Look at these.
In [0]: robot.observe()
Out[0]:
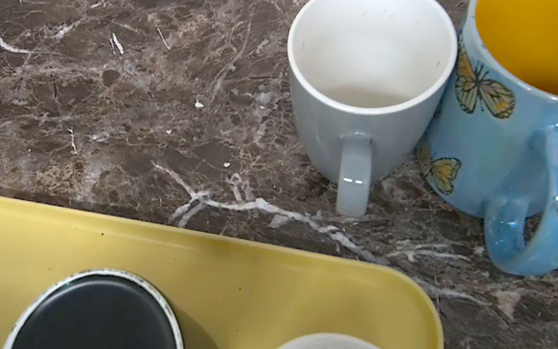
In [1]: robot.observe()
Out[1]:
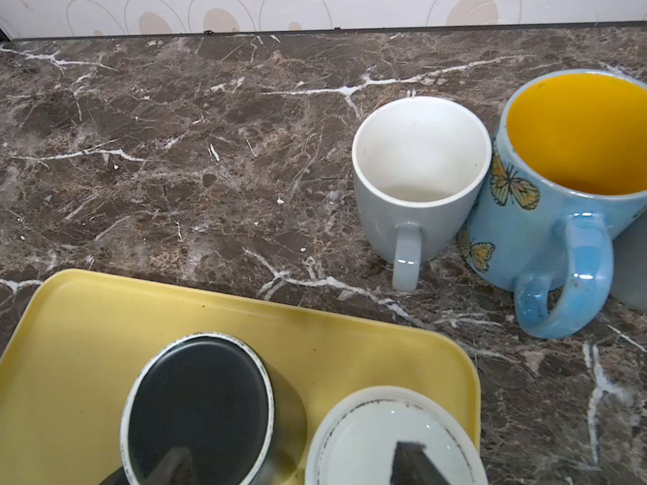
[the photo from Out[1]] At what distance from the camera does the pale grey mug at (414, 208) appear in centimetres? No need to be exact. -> 21 cm.
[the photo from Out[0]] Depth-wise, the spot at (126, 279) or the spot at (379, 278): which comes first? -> The spot at (126, 279).
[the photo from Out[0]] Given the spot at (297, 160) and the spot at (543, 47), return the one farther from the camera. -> The spot at (297, 160).
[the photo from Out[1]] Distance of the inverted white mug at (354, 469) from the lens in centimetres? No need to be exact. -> 16 cm.
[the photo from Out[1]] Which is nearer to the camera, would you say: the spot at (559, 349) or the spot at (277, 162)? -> The spot at (559, 349).
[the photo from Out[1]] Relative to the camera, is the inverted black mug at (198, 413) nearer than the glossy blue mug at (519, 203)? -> Yes.
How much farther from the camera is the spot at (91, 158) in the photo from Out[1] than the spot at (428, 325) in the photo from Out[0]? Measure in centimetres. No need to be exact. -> 15 cm.
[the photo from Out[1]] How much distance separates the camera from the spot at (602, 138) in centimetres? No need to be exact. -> 24 cm.
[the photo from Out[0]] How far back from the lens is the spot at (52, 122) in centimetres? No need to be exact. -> 34 cm.
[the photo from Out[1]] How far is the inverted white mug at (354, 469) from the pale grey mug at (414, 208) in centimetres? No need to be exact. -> 13 cm.
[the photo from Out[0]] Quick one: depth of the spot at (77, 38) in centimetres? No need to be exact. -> 38 cm.
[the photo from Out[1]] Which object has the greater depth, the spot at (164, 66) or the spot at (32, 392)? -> The spot at (164, 66).
